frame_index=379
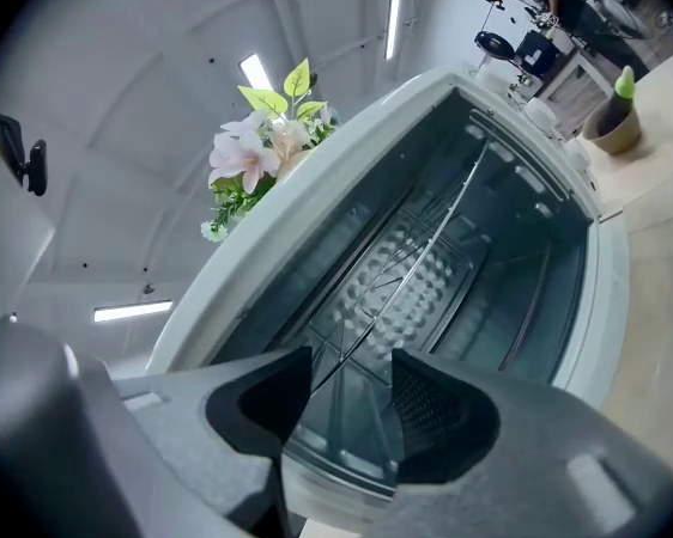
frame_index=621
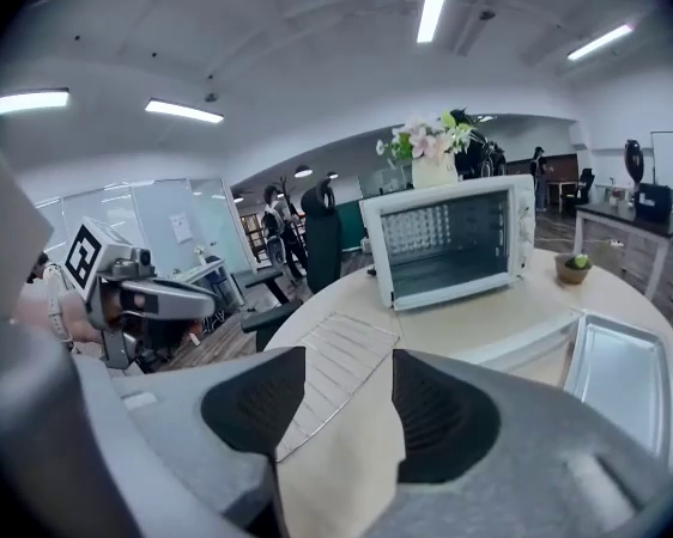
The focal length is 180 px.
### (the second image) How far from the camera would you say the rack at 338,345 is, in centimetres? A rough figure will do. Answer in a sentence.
From the lens, the rack at 338,345 is about 39 centimetres away.

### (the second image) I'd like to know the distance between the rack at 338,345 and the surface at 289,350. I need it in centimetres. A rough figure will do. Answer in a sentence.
The direct distance between the rack at 338,345 and the surface at 289,350 works out to 33 centimetres.

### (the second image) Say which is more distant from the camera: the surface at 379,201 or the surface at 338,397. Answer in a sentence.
Ranking the surface at 379,201 and the surface at 338,397 by depth, the farther comes out as the surface at 379,201.

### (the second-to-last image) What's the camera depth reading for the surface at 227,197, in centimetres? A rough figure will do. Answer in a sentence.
The distance from the camera to the surface at 227,197 is 20 centimetres.

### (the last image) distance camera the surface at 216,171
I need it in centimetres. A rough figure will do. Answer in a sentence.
The surface at 216,171 appears at a camera distance of 339 centimetres.

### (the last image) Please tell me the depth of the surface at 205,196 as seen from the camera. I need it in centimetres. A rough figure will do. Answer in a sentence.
Seen from the camera, the surface at 205,196 lies at a depth of 329 centimetres.

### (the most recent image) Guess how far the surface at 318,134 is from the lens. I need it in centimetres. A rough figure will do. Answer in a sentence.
The distance from the camera to the surface at 318,134 is 284 centimetres.

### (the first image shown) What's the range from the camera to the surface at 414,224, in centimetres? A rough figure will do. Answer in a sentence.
From where the picture was taken, the surface at 414,224 is about 34 centimetres away.

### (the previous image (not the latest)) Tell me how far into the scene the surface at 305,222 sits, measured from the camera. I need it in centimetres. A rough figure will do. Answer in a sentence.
Looking through the camera, the surface at 305,222 is about 9 centimetres away.

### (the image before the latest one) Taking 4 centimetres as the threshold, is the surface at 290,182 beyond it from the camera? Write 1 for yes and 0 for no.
1

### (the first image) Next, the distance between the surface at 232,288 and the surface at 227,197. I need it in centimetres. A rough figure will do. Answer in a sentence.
In the real scene, the surface at 232,288 and the surface at 227,197 are separated by 17 centimetres, point to point.

